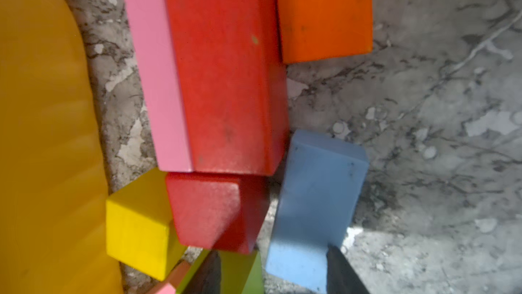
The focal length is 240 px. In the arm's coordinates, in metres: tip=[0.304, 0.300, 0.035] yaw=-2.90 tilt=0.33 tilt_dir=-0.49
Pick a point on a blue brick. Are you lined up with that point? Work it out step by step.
Blue brick: pixel (315, 200)
Spot straight below the gripper: (280, 250)
Error right in the picture ≈ 0.014 m
Error up in the picture ≈ 0.024 m
Picture right, in the arm's axes = (cos(yaw), sin(yaw)) = (cos(-2.90), sin(-2.90)) = (-0.971, -0.239)
Picture up, in the arm's axes = (-sin(yaw), cos(yaw)) = (0.239, -0.971)
Move = error right · picture right + error up · picture up = 0.014 · (-0.971, -0.239) + 0.024 · (0.239, -0.971) = (-0.008, -0.027) m
Target = tip + move = (0.304, 0.300) + (-0.008, -0.027) = (0.296, 0.273) m
Length of the move = √((-0.008)² + (-0.027)²) = 0.028 m
Lined up (within 0.02 m)? 0.028 ≥ 0.02, so no
